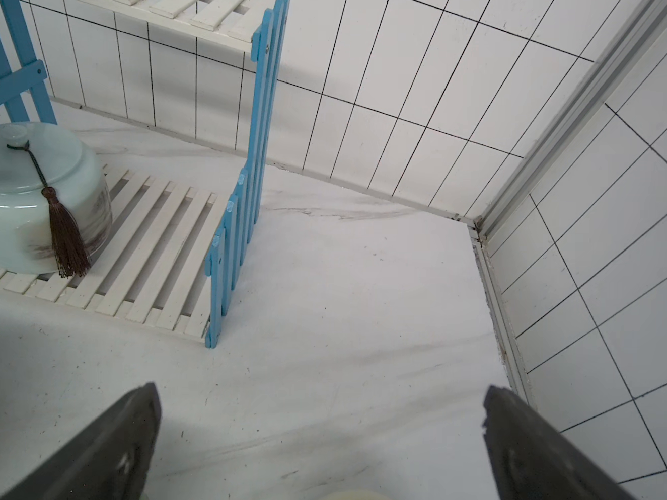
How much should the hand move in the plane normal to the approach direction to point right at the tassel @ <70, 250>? 25.1 cm to the left / 9.1 cm down
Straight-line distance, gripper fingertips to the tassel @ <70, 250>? 34.6 cm
